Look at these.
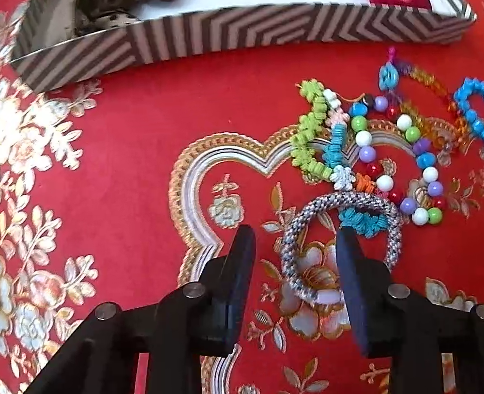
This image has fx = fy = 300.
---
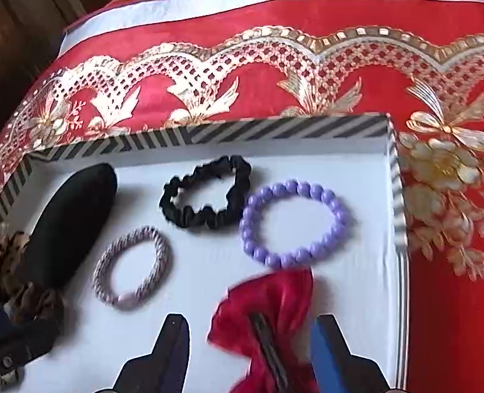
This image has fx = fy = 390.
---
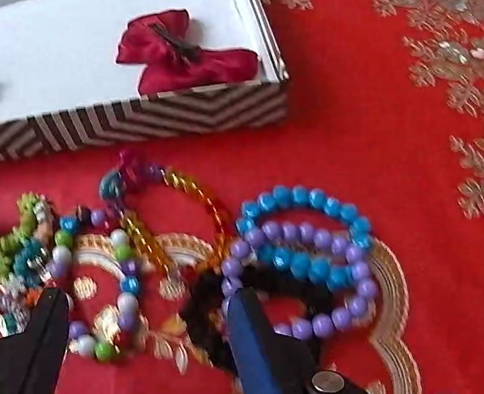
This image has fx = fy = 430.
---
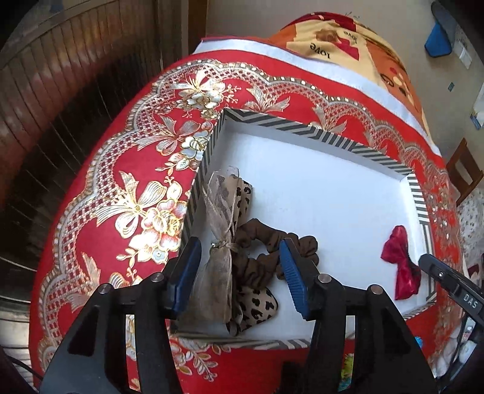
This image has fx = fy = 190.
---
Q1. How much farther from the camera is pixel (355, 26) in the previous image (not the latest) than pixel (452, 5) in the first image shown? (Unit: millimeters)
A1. 152

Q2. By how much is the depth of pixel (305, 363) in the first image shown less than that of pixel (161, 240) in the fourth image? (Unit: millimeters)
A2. 30

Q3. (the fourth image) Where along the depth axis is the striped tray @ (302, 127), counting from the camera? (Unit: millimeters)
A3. 206

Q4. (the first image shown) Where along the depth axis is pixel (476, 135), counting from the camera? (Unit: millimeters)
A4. 160

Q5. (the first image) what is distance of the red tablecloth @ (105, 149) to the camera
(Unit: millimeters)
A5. 150

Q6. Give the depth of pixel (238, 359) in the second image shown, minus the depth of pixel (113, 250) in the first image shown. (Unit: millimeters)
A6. 57

